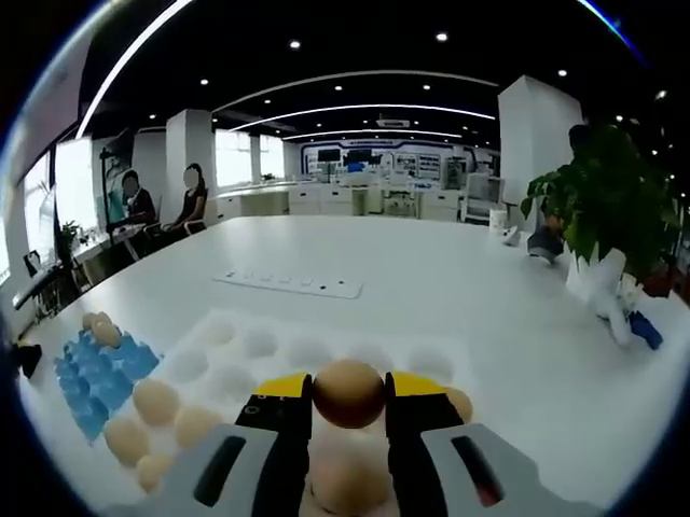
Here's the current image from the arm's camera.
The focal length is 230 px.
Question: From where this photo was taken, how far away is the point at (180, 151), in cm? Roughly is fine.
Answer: Depth: 296 cm.

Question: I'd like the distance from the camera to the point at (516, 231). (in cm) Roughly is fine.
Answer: The camera is 57 cm from the point at (516, 231).

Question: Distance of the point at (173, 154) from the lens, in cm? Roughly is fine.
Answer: Maybe 301 cm.

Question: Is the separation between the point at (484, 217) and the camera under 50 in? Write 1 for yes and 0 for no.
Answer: 0

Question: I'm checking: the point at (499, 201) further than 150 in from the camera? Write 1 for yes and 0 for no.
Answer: 0

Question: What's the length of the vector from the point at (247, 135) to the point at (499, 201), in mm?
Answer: Around 6603 mm, point to point.

